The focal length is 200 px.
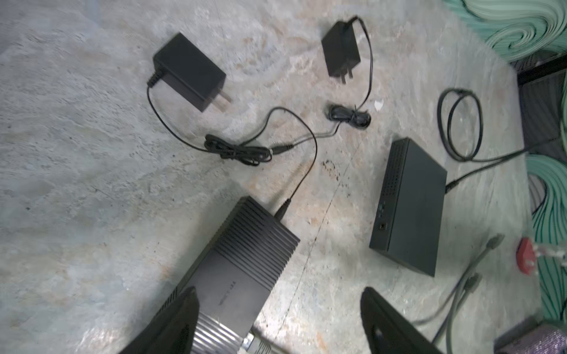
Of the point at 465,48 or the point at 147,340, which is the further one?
the point at 465,48

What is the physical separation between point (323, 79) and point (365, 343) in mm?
317

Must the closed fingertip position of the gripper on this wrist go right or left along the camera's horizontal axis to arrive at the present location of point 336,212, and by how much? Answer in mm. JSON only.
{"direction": "right", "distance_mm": 72}

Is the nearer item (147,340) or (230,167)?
(147,340)

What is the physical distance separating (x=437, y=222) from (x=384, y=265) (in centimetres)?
10.5

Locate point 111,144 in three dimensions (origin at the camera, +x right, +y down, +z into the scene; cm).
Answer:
(-13.6, -2.9, 16.1)

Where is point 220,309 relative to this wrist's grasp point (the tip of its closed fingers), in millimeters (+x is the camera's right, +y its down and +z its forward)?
(-45, 43, 62)

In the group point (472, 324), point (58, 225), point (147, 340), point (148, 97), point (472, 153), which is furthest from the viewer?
point (472, 153)

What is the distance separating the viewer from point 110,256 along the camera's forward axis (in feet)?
0.499

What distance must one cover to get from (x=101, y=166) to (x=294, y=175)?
0.174 metres

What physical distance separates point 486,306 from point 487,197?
0.651 feet

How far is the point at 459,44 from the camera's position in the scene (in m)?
0.449

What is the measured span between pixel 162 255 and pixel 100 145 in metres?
0.096

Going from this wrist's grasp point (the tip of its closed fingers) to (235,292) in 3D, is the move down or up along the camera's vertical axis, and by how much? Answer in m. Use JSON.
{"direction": "down", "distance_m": 0.033}

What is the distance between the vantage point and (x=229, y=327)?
0.518 ft

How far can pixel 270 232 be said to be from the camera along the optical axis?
7.14 inches

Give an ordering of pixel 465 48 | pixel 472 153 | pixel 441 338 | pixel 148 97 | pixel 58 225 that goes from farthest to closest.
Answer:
pixel 465 48 → pixel 472 153 → pixel 441 338 → pixel 148 97 → pixel 58 225

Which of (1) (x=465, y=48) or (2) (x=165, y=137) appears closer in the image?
(2) (x=165, y=137)

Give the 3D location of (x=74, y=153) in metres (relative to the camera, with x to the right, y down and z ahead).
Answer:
(-0.156, -0.020, 0.151)

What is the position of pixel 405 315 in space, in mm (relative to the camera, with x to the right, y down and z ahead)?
(176, 174, 276)

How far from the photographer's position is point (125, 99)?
6.63 inches

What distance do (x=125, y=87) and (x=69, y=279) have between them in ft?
0.474

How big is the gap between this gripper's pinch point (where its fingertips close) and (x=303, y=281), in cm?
13.6

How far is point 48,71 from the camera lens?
15.0 centimetres

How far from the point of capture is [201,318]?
0.150 metres

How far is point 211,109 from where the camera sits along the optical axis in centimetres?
19.8

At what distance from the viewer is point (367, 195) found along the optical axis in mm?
273
